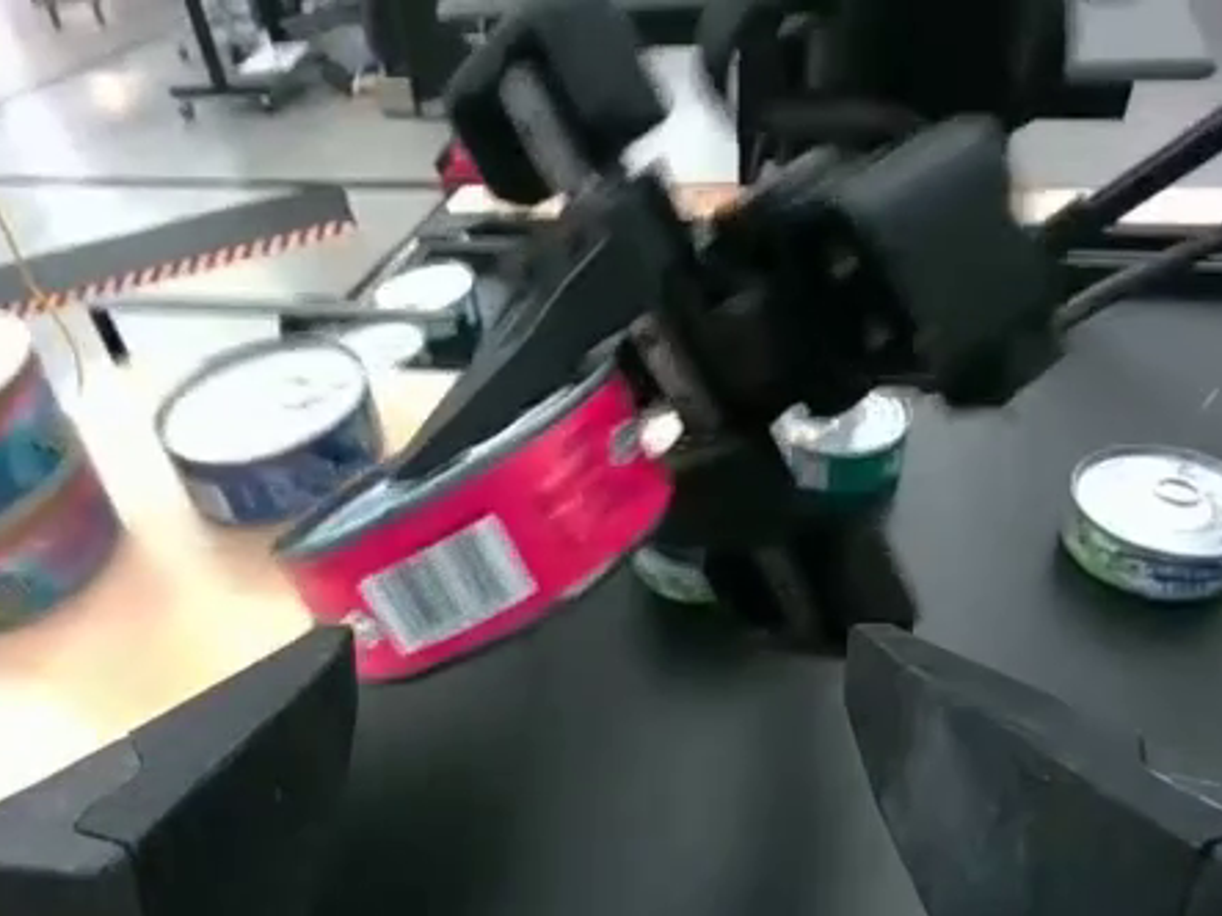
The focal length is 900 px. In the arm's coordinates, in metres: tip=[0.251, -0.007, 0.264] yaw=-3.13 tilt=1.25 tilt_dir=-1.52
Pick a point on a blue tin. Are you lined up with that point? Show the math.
Blue tin: pixel (268, 423)
Where the gripper would land, going straight down: below the image
Error right in the image ~ -0.118 m
Error up in the image ~ 0.210 m
Image right, in the arm's axes = (cos(yaw), sin(yaw)) = (cos(-3.13), sin(-3.13)) = (-1.000, -0.012)
Image up, in the arm's axes = (-sin(yaw), cos(yaw)) = (0.012, -1.000)
Move = error right * image right + error up * image up = -0.118 * (-1.000, -0.012) + 0.210 * (0.012, -1.000) = (0.121, -0.209) m
Target = tip + move = (0.251, -0.007) + (0.121, -0.209) = (0.372, -0.216) m
Distance to move = sqrt(0.121**2 + (-0.209)**2) = 0.241 m
Lined up (within 0.02 m)? 0.241 >= 0.02, so no
